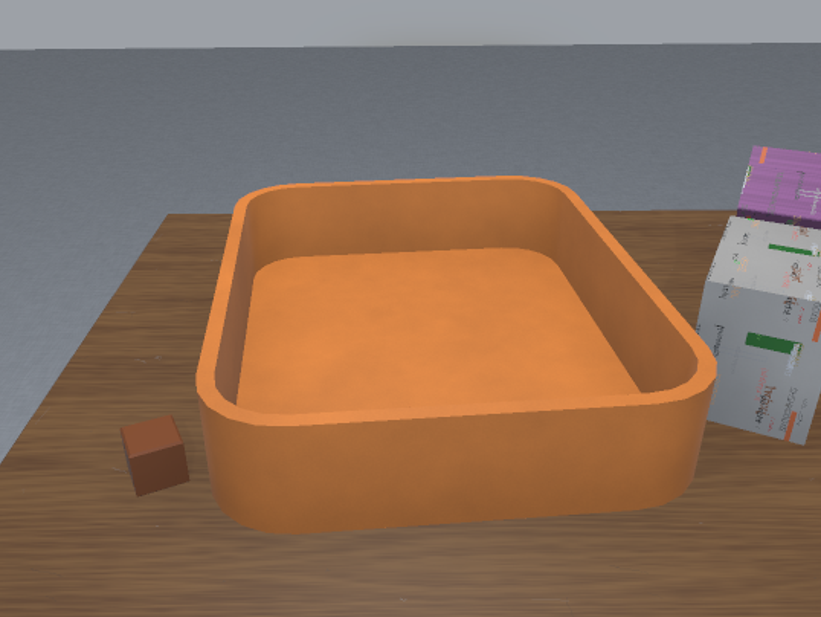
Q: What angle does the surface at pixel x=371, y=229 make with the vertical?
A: About 0 degrees
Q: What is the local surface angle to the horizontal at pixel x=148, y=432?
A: About 0 degrees
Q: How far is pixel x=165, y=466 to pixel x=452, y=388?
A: About 139 millimetres
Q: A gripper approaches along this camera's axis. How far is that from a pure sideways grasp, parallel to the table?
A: About 28 degrees
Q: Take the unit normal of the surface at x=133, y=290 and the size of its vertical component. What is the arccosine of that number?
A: About 0 degrees
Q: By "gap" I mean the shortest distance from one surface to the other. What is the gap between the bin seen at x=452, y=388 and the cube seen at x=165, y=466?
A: About 9 millimetres
